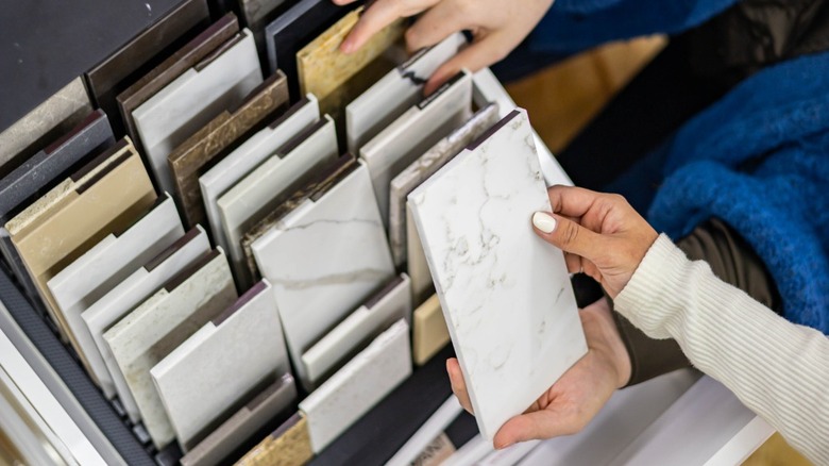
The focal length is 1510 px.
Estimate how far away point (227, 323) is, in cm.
103.5
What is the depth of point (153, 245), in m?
1.015
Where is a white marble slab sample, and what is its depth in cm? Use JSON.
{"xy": [497, 272], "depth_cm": 102.5}
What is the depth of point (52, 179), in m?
0.970
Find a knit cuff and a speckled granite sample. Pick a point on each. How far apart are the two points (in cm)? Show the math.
Knit cuff: pixel (655, 288), depth ≈ 104.9 cm
Speckled granite sample: pixel (167, 332), depth ≈ 103.6 cm
Offset in the image plane ≈ 33.9 cm
Depth offset = 104.9 - 103.6 = 1.3 cm
Straight-line distance = √(offset in the image plane² + depth offset²) = √(33.9² + 1.3²) = 33.9 cm
